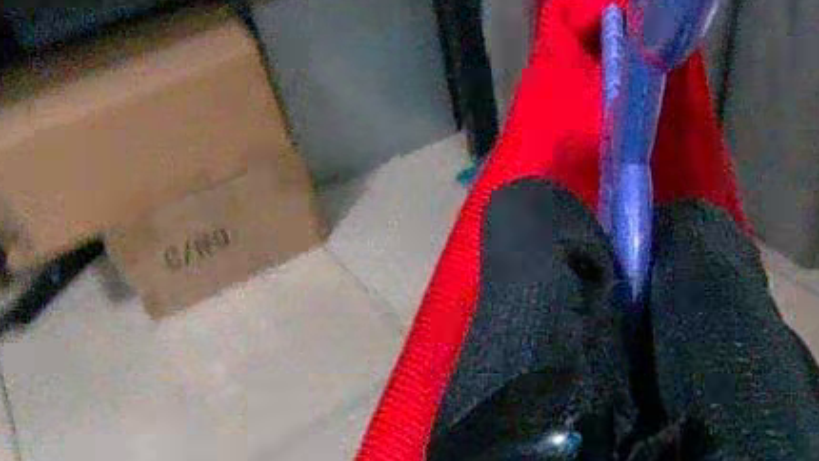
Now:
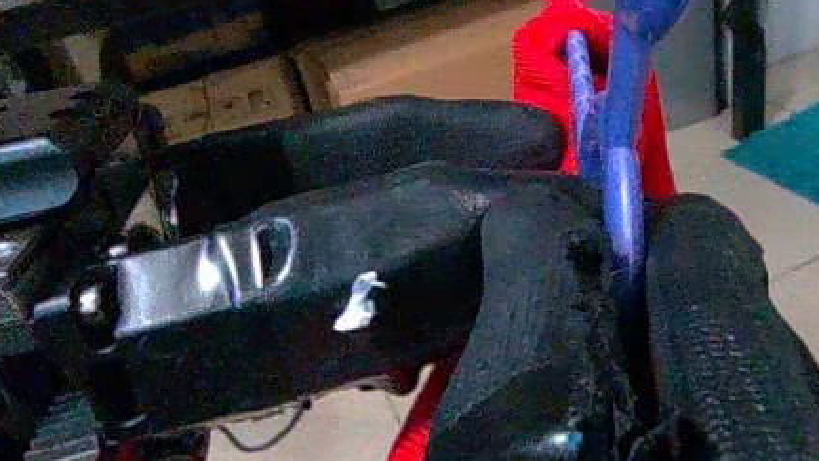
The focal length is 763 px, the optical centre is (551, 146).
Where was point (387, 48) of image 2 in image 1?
[21, 103]
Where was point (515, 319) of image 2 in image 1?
on the gripper
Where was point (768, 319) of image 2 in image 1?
on the gripper
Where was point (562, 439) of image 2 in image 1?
on the gripper
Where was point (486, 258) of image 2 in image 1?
on the gripper
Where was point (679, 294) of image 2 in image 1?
on the gripper
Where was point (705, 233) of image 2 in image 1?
on the gripper
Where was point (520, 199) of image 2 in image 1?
on the gripper
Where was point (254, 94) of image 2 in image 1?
out of view
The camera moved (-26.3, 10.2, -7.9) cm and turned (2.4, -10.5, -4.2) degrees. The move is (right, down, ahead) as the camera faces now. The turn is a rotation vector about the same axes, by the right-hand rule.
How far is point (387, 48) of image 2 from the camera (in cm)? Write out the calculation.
Match in image 1: (21, 103)
Lens distortion: small
Corrected for the turn = (21, 103) rotated by (-2.4, 10.5, 4.2) degrees = (210, 108)
Parallax in x = 210 - 387 = -177 px
Pixels from centre = 210 - 551 = -341 px
Depth = (focal length · move right - pixels from centre · move ahead) / parallax = (763 · (-26.3) - (-341) · (-7.9)) / (-177) = (-20066.9 - 2693.9) / (-177) = -22760.8 / (-177) = 128.6 cm
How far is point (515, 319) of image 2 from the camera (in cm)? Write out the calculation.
Match in image 1: it moves with the camera, so can't triangulate
Depth ≈ 6.7 cm
